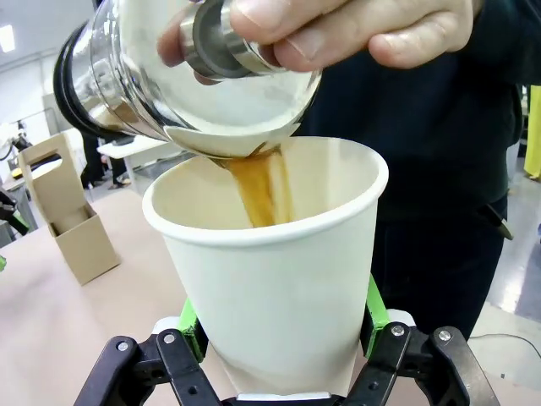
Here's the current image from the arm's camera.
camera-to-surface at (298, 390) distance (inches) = 4
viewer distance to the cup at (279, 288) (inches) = 3
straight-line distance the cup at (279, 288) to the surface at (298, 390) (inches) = 2
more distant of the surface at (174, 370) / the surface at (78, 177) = surface at (78, 177)
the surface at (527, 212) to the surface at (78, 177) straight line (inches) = 110
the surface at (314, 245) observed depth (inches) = 3
